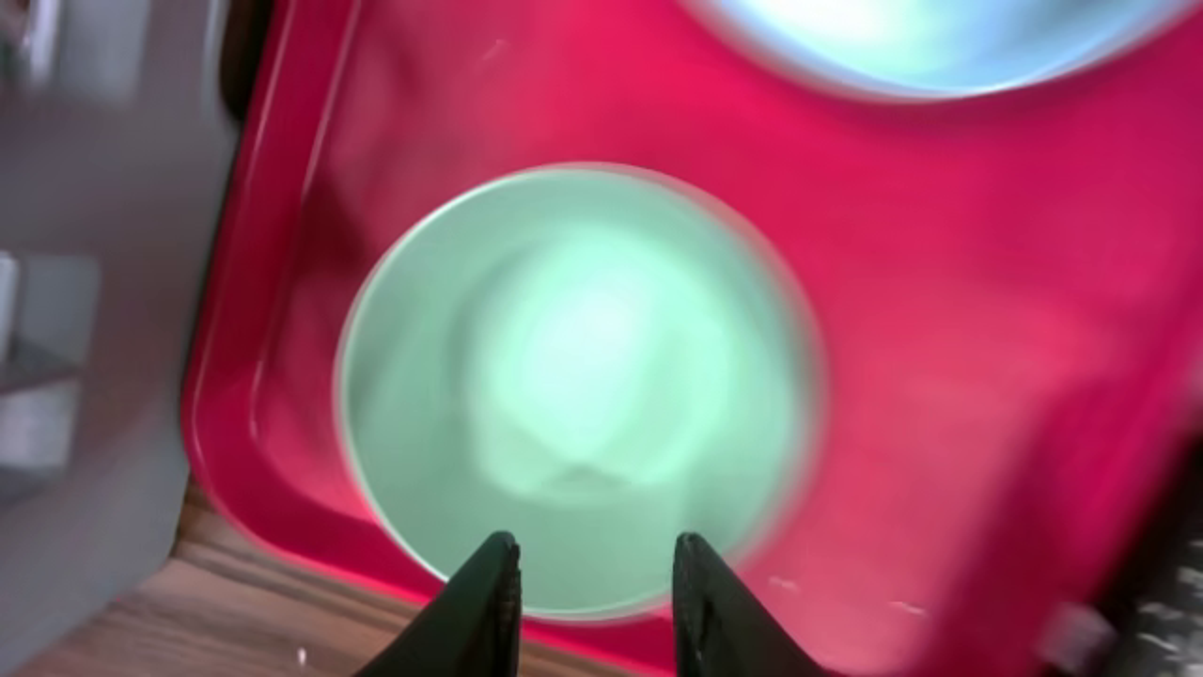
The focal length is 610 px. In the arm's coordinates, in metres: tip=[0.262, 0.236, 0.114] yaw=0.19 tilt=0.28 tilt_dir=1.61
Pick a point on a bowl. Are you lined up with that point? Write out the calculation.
Bowl: at (572, 384)
Going straight down, the gripper lands at: (582, 385)
Offset right in the image ≈ -0.004 m
Offset up in the image ≈ 0.001 m
Image right, in the arm's axes = (cos(yaw), sin(yaw)) = (cos(0.19), sin(0.19)) = (0.982, 0.189)
Image up, in the arm's axes = (-sin(yaw), cos(yaw)) = (-0.189, 0.982)
Move = offset right · image right + offset up · image up = -0.004 · (0.982, 0.189) + 0.001 · (-0.189, 0.982) = (-0.004, 0.000) m
New position = tip + move = (0.262, 0.236) + (-0.004, 0.000) = (0.258, 0.236) m
Length of the move = √((-0.004)² + 0.000²) = 0.004 m
Lined up (within 0.02 m)? 0.004 < 0.02, so yes
